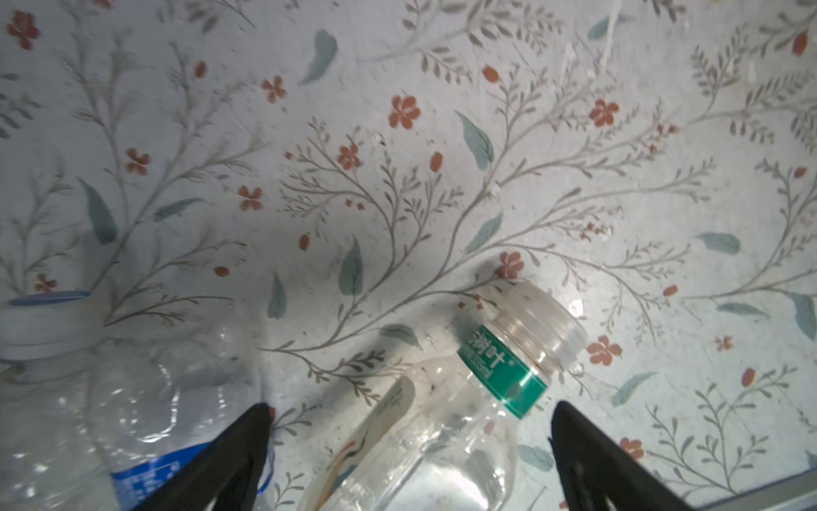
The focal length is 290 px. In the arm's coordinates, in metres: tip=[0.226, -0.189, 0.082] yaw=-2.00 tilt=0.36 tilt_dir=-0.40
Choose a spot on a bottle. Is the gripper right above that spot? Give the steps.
Bottle: pixel (174, 387)
Where the gripper would land: (407, 335)
Error right in the picture ≈ -0.102 m
Error up in the picture ≈ -0.006 m
Picture right, in the arm's axes = (cos(yaw), sin(yaw)) = (cos(-2.00), sin(-2.00)) = (-0.416, -0.909)
Picture up, in the arm's axes = (-sin(yaw), cos(yaw)) = (0.909, -0.416)
Move = error right * picture right + error up * picture up = -0.102 * (-0.416, -0.909) + (-0.006) * (0.909, -0.416) = (0.037, 0.095) m
Target = tip + move = (0.226, -0.189) + (0.037, 0.095) = (0.263, -0.094) m
Length of the move = sqrt(0.037^2 + 0.095^2) = 0.102 m
Lined up (within 0.02 m)? 0.102 >= 0.02, so no
